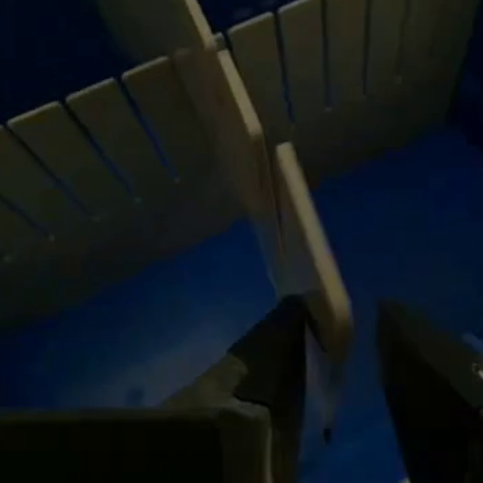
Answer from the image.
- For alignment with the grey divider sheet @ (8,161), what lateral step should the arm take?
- Best guess: 11.8cm to the left.
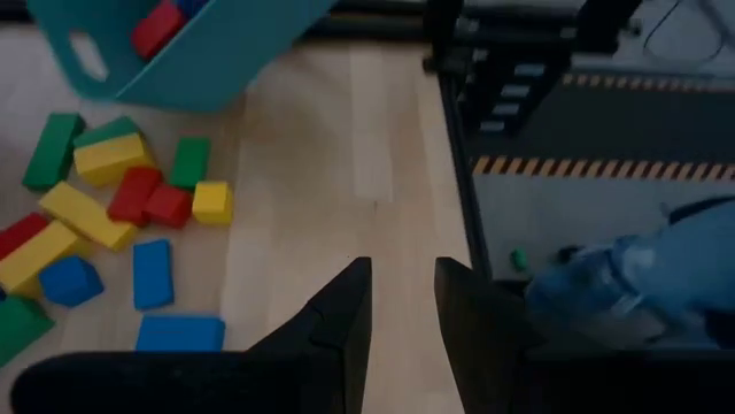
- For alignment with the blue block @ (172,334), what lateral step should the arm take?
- Best guess: 17.2cm to the left.
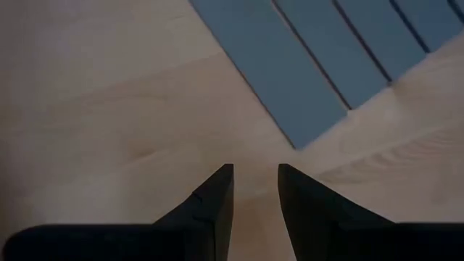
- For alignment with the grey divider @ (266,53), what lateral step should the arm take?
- Best guess: 1.0cm to the right.
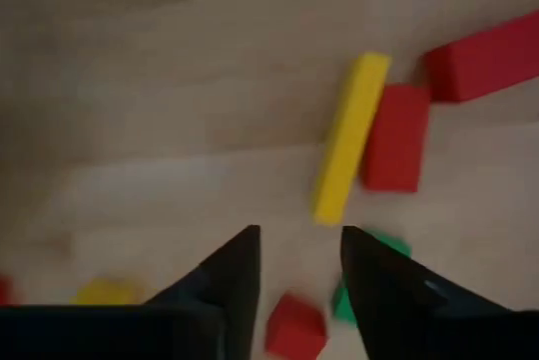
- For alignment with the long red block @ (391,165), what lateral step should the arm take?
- Best guess: 5.6cm to the right.
